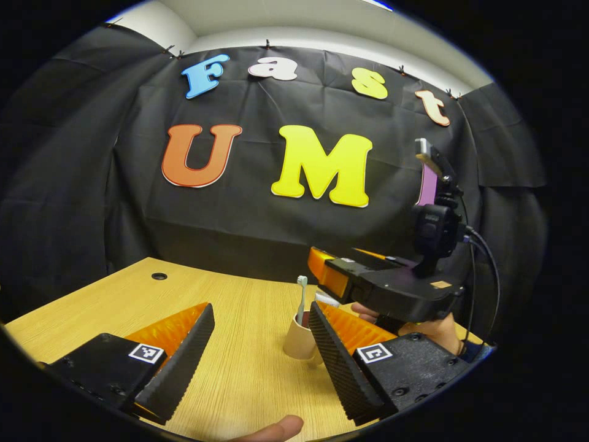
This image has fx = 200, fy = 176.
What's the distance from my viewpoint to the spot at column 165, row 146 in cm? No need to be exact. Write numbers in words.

sixty centimetres

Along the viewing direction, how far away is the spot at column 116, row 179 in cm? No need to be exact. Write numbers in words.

fifty-two centimetres

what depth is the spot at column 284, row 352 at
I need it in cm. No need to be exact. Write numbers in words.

twenty-nine centimetres

